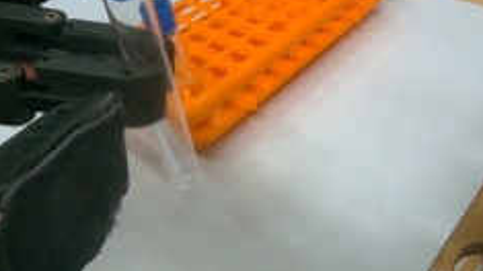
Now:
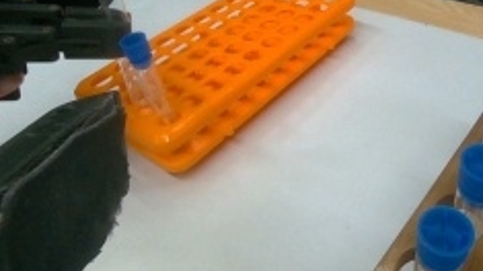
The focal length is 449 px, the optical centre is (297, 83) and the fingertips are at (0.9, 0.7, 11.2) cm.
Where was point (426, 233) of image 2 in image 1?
out of view
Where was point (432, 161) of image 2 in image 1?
[468, 143]
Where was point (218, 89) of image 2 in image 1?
[241, 61]
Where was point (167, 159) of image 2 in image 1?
[189, 132]
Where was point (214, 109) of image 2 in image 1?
[237, 83]
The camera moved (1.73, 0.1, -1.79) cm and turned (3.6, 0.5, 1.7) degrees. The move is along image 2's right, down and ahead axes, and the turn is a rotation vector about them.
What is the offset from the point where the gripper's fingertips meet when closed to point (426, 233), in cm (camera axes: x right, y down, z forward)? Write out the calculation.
Same point in image 1: out of view, so can't triangulate
Depth by eye ≈ 13.6 cm
Right of the camera = (x - centre x) * depth / focal length = (426 - 297) * 13.6 / 449 = 3.9 cm
Down from the camera = (y - centre y) * depth / focal length = (233 - 83) * 13.6 / 449 = 4.5 cm
Offset = (right, down, depth) - fingertips = (3.9, 4.5, 13.6) - (0.9, 0.7, 11.2) = (3.0, 3.8, 2.4) cm
Would the fingertips close on that exact spot? no
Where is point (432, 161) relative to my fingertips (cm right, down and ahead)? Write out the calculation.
Same point in image 1: (468, 143)
Lens distortion: small
With the camera's turn undone = (468, 143) rotated by (-3.6, -0.5, -1.7) degrees = (467, 167)
Shift in x = 467 - 432 = 35 px
Pixels from centre = 467 - 297 = 170 px
Depth = (focal length * move right - pixels from centre * move ahead) / shift = (449 * 1.73 - 170 * (-1.79)) / 35 = (776.77 - (-304.3)) / 35 = 1081.07 / 35 = 30.9 cm
Right of the camera = (x - centre x) * depth / focal length = (432 - 297) * 30.9 / 449 = 9.3 cm
Down from the camera = (y - centre y) * depth / focal length = (161 - 83) * 30.9 / 449 = 5.4 cm
Offset = (right, down, depth) - fingertips = (9.3, 5.4, 30.9) - (0.9, 0.7, 11.2) = (8.4, 4.7, 19.7) cm
Would the fingertips close on that exact spot? no
